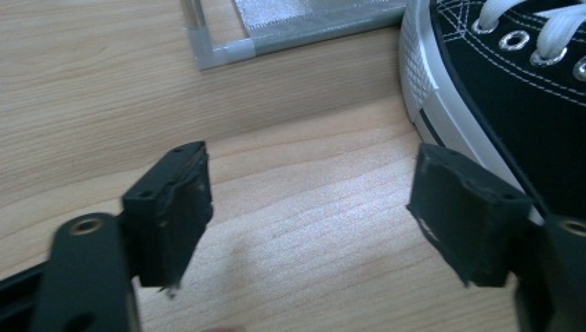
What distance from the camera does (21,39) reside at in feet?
0.65

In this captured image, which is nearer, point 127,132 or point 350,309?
point 350,309

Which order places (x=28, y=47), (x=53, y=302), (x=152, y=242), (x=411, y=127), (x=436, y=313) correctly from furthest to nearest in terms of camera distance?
(x=28, y=47), (x=411, y=127), (x=436, y=313), (x=152, y=242), (x=53, y=302)

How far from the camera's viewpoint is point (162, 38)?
19.6 centimetres

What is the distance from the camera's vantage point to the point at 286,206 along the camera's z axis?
0.448 feet

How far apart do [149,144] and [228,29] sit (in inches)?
3.74

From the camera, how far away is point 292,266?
12.3cm

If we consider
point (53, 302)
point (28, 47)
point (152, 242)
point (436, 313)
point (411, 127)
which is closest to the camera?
point (53, 302)

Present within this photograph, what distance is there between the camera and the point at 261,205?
13.7cm

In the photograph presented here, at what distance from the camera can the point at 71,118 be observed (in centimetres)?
16.5

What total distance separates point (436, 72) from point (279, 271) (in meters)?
0.11

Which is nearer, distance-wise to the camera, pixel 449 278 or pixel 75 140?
pixel 449 278

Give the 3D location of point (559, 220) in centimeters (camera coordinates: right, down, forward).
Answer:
(6.0, 1.2, 6.7)

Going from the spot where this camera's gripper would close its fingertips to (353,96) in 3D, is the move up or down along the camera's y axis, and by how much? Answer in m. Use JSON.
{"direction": "up", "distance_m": 0.035}

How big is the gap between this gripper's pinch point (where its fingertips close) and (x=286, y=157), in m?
0.04

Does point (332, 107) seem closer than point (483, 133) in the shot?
No

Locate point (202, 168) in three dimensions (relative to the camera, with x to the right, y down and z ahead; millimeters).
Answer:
(-29, 1, 95)

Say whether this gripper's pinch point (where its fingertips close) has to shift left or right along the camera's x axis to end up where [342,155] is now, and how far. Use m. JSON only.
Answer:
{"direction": "right", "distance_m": 0.020}

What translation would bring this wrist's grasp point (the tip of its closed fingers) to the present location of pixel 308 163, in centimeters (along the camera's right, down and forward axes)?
(0.3, 0.4, 4.0)

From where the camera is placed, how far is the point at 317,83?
0.570ft

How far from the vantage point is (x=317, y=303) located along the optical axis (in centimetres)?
11.6

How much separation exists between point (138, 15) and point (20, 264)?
0.17 m

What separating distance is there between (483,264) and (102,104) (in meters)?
0.19

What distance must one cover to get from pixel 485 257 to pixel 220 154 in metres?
0.12

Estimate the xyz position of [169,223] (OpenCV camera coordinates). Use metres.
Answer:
(-0.030, 0.014, 0.073)

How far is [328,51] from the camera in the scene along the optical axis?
7.35 inches

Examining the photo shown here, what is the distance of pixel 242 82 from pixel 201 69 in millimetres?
28
